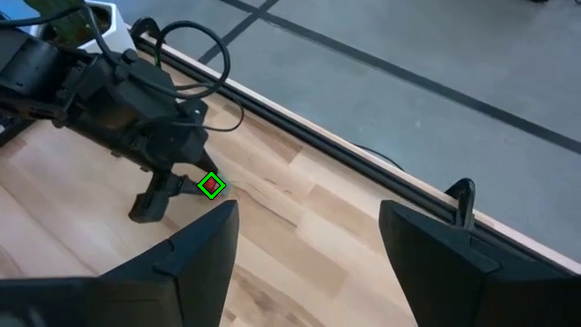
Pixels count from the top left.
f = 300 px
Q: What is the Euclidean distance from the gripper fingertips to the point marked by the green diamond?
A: 0.361 m
